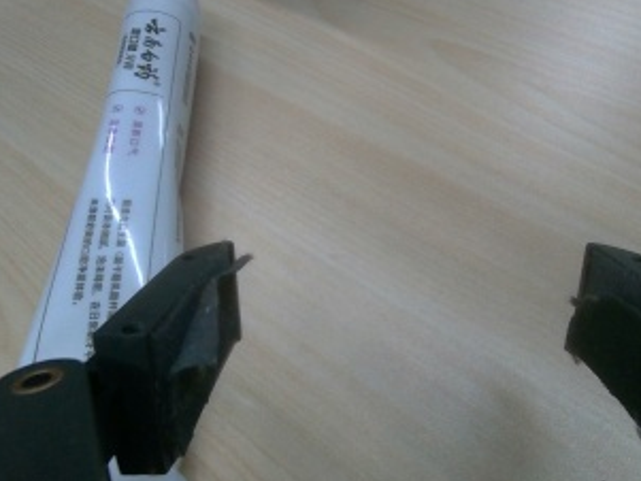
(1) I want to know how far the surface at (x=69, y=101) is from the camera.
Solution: Roughly 21.0cm.
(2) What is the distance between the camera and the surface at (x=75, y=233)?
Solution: Roughly 14.1cm.
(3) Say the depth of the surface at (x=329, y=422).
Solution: Roughly 12.9cm.
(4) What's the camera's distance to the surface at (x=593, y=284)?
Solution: Roughly 8.3cm.
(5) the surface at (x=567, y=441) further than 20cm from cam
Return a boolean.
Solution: False
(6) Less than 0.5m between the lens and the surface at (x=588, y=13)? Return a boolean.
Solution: True
